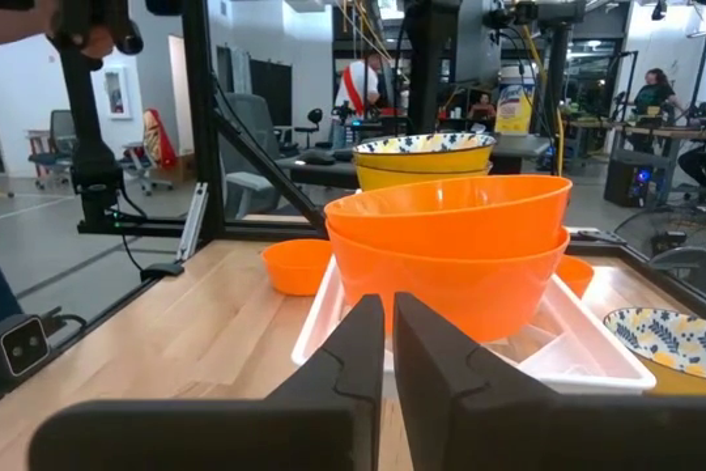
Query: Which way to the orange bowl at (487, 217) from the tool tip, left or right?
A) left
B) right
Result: B
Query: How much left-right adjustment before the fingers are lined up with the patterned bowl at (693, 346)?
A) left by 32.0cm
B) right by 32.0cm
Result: B
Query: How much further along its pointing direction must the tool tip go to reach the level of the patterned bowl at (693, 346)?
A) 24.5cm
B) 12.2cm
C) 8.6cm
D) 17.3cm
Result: A
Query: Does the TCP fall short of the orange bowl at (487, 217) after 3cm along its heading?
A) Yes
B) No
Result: A
